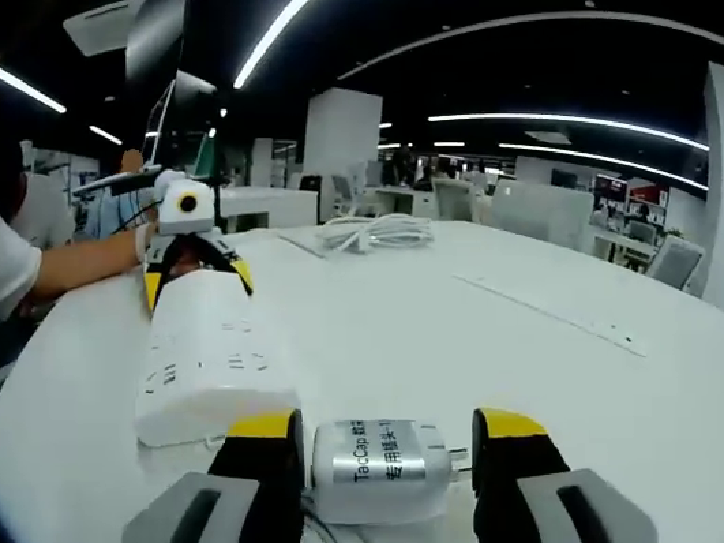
Which object, pixel (405, 176) or pixel (561, 199), has more distance to the camera?
pixel (405, 176)
Which object, pixel (276, 72) or the table @ (566, 373), has more distance to the camera?
pixel (276, 72)
Which object, the white charger @ (378, 468) or pixel (423, 388), has more distance to the camera?
pixel (423, 388)
